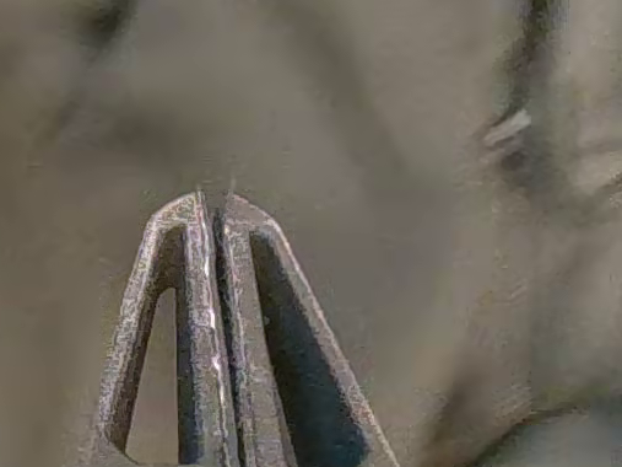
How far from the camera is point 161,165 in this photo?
0.25 m

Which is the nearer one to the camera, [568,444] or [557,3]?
[568,444]

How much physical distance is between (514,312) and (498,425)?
1.82 inches

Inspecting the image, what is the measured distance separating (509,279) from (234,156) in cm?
14.5

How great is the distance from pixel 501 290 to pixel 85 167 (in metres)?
0.18

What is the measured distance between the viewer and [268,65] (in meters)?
0.25

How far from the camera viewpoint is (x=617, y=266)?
0.38 metres

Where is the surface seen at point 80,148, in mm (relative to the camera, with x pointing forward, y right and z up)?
(245, -73, 27)

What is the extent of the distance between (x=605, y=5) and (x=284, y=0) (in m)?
0.20

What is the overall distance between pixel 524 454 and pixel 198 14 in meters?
0.16

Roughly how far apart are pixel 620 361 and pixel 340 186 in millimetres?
174

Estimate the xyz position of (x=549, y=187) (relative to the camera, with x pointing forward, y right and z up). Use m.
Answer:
(0.355, 0.095, 0.019)

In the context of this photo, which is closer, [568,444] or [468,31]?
[568,444]

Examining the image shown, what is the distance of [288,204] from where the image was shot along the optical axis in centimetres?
25.1

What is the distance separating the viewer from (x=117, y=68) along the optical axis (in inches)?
9.62

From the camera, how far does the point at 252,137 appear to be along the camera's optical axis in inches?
9.74

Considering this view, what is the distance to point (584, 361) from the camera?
356 millimetres

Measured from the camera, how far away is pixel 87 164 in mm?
243

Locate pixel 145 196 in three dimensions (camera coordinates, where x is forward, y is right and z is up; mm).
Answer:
(245, -52, 12)

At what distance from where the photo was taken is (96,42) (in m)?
0.25
